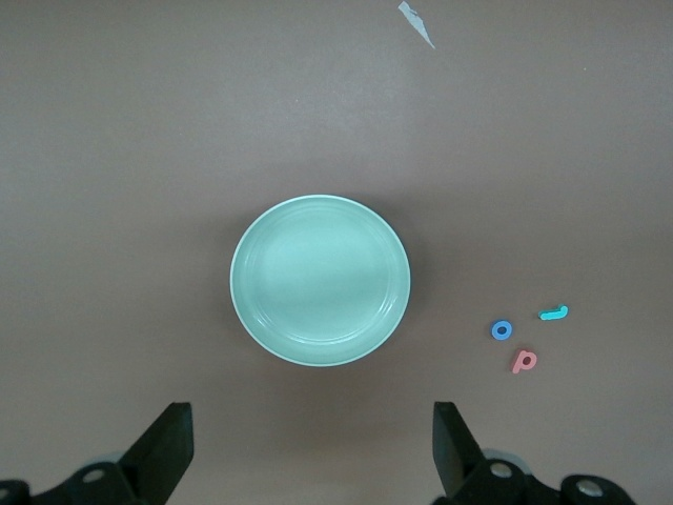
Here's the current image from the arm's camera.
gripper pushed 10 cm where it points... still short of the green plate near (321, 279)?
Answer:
Yes.
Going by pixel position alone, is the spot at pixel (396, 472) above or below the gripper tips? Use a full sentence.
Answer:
The spot at pixel (396, 472) appears below the gripper tips in the image.
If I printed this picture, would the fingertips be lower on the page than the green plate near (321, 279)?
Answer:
Yes.
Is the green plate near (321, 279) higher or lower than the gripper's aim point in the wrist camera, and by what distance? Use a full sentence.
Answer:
Measured in the wrist cam image, the green plate near (321, 279)'s vertical distance from the end effector's aim line is 1.0 cm up.
